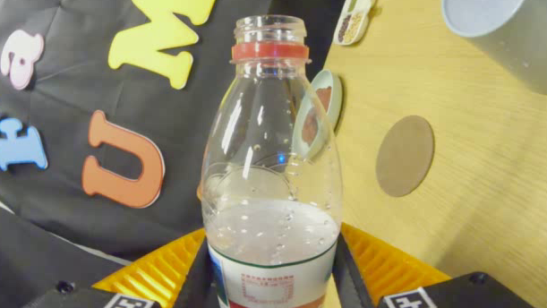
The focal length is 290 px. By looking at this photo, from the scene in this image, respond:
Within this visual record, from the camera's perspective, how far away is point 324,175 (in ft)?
0.35

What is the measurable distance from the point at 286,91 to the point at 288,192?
0.134 feet

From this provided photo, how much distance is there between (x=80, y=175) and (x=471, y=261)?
1.06 m

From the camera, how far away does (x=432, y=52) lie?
32.1 cm

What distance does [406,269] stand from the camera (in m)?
0.10

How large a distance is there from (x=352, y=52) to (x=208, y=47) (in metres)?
0.39

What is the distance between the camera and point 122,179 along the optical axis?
860 mm

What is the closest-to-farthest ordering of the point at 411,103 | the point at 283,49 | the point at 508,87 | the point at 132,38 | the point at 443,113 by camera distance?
1. the point at 283,49
2. the point at 508,87
3. the point at 443,113
4. the point at 411,103
5. the point at 132,38

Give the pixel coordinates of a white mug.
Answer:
(515,16)

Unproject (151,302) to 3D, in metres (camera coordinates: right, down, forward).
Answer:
(-0.037, 0.055, 0.075)

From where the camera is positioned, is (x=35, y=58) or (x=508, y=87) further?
(x=35, y=58)

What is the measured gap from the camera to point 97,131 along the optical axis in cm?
81.2

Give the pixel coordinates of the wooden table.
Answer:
[519,164]

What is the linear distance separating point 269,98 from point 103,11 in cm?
92.6

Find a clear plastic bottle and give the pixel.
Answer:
(271,191)

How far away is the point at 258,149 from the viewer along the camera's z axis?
10.1 centimetres

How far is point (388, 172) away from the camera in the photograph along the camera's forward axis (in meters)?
0.36

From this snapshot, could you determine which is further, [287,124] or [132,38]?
[132,38]

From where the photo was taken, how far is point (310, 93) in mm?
106

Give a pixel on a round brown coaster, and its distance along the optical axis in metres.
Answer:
(405, 156), 0.334 metres

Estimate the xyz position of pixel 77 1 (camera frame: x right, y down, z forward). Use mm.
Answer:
(-658, -549, 680)
